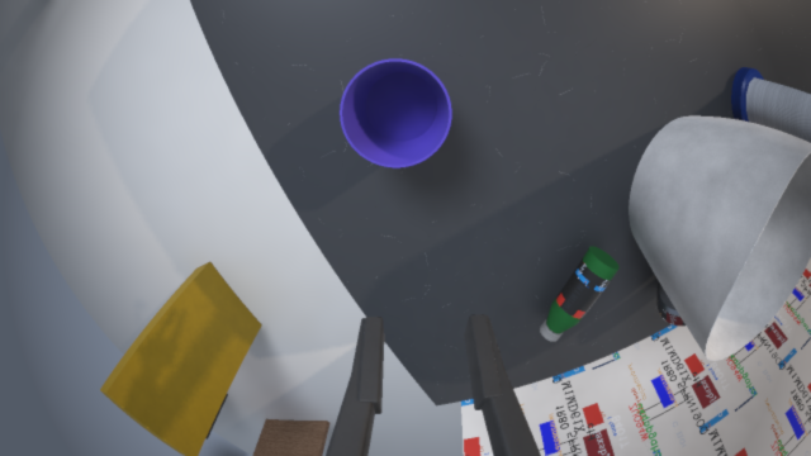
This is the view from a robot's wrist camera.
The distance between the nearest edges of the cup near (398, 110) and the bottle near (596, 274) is 0.20m.
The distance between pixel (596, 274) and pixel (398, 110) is 0.26m.
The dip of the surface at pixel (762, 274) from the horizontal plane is 87°.
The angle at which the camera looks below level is 61°.
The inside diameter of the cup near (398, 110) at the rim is 0.07m.
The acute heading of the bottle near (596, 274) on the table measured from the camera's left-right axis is 73°.
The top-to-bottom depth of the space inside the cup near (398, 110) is 0.06m.
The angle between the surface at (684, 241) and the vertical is 4°.
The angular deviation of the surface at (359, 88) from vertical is 5°.
